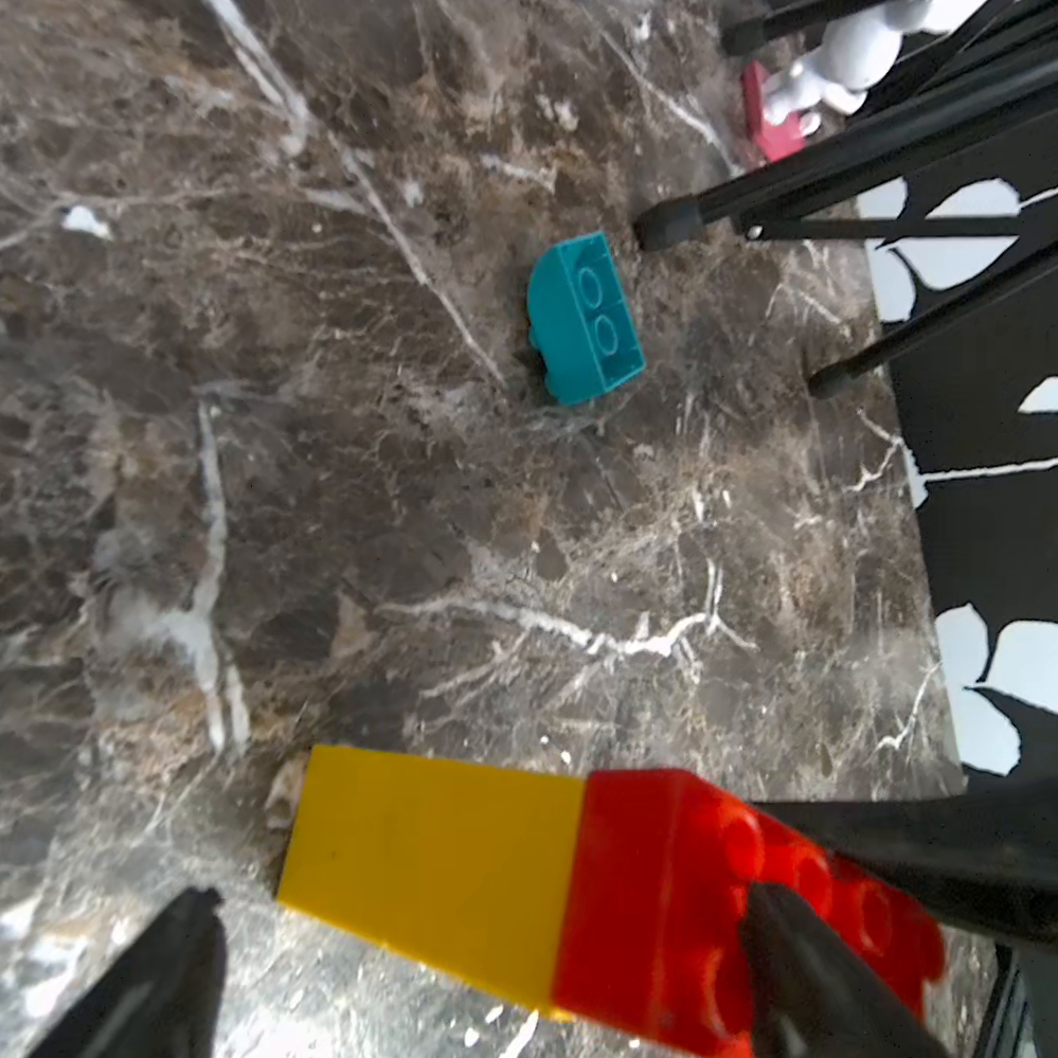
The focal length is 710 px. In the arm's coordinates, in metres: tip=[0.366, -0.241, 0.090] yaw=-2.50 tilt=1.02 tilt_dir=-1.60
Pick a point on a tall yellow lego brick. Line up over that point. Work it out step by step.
Tall yellow lego brick: at (427, 846)
Going straight down, the gripper lands at: (209, 848)
Error right in the picture ≈ 0.020 m
Error up in the picture ≈ 0.002 m
Picture right, in the arm's axes = (cos(yaw), sin(yaw)) = (cos(-2.50), sin(-2.50)) = (-0.801, -0.598)
Picture up, in the arm's axes = (-sin(yaw), cos(yaw)) = (0.598, -0.801)
Move = error right × picture right + error up × picture up = 0.020 × (-0.801, -0.598) + 0.002 × (0.598, -0.801) = (-0.015, -0.014) m
New position = tip + move = (0.366, -0.241) + (-0.015, -0.014) = (0.351, -0.255) m
Length of the move = √((-0.015)² + (-0.014)²) = 0.021 m
Already lined up (within 0.02 m)? 0.021 ≥ 0.02, so no
